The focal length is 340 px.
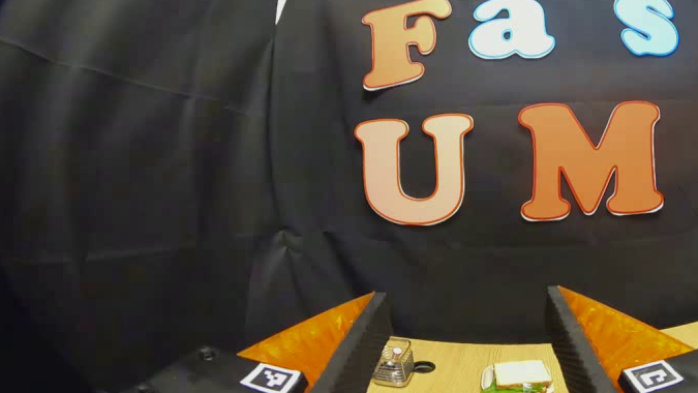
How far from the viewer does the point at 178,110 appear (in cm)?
68.3

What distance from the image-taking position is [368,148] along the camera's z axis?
36.44 inches

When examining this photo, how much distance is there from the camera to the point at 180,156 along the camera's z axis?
2.254 feet

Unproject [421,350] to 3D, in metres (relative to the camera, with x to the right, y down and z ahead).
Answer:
(0.152, 0.467, 0.781)

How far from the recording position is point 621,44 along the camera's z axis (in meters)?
0.548

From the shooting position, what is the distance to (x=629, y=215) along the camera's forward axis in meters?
0.566

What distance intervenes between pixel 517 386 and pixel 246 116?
0.992m

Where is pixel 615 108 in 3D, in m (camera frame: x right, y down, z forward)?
(0.630, -0.228, 0.573)

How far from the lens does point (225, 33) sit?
832 mm

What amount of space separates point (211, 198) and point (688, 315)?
1.240 metres

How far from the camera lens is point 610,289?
0.591 meters

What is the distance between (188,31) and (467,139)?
81.2cm

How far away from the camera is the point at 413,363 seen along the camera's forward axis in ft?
2.127

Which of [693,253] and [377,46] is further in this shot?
[377,46]

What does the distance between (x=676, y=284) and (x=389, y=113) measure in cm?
95.2

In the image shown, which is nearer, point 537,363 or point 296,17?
point 537,363

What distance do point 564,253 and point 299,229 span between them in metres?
0.721

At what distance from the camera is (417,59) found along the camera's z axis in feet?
2.809

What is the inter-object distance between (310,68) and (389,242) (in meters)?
0.668

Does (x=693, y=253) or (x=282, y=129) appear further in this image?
(x=282, y=129)

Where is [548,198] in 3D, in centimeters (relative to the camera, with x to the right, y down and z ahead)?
(46.1, 1.7, 67.3)
